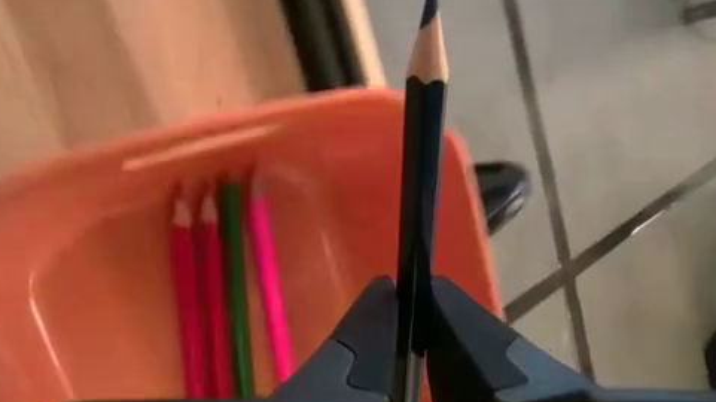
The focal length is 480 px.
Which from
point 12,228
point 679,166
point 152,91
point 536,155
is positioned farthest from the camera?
point 679,166

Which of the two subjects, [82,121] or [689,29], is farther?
[689,29]

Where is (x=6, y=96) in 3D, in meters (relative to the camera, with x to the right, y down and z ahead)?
(-0.113, -0.034, 0.157)

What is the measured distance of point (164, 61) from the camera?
18.4cm

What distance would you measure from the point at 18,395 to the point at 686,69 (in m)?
2.192

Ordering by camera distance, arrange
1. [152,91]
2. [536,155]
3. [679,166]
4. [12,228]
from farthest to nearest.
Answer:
[679,166] → [536,155] → [152,91] → [12,228]

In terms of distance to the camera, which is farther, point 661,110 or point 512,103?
point 661,110

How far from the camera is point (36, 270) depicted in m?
0.160

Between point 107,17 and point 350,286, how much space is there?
0.144m

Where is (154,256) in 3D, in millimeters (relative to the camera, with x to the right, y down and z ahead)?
(-77, 21, 182)

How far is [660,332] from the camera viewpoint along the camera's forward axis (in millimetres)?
1687

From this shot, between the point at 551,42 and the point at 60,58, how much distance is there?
142.3cm

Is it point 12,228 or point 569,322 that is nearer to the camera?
point 12,228

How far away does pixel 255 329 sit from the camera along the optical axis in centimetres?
20.3

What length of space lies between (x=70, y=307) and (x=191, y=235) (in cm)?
4.7

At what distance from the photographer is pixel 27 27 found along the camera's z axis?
160 millimetres

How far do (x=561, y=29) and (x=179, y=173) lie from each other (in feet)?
4.770

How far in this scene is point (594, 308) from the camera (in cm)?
146.9

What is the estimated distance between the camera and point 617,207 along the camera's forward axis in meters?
1.544

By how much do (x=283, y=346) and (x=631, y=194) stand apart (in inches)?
66.01

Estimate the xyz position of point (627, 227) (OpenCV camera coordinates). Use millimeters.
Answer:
(902, 88, 1585)

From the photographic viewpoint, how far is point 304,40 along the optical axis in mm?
213

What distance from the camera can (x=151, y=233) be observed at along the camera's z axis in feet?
0.595
